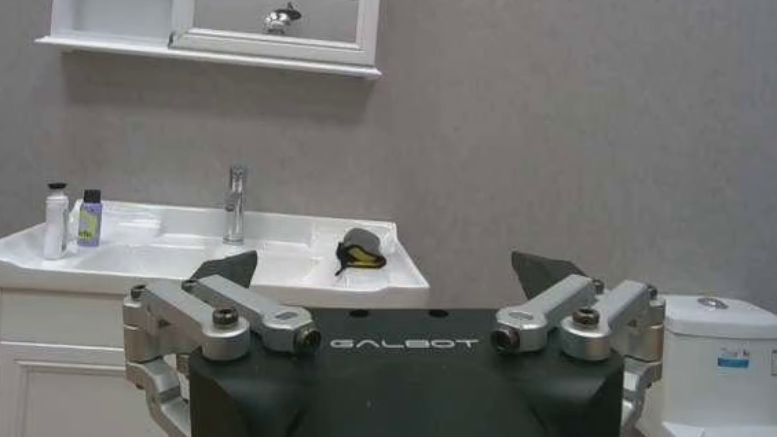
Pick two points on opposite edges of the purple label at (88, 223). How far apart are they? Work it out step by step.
Actual size ≈ 9.3 cm
Edges: (87, 247), (90, 204)
Apparent size = √((90 − 87)² + (247 − 204)²) = 43 px
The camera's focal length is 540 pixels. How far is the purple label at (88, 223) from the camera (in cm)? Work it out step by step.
Distance = focal length × actual size / apparent size = 540 × 9.3 / 43 = 116.8 cm
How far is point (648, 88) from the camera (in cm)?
144.9
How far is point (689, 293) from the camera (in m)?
1.472
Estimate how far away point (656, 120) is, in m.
1.454
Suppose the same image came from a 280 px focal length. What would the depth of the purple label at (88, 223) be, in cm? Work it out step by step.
Distance = focal length × actual size / apparent size = 280 × 9.3 / 43 = 60.6 cm
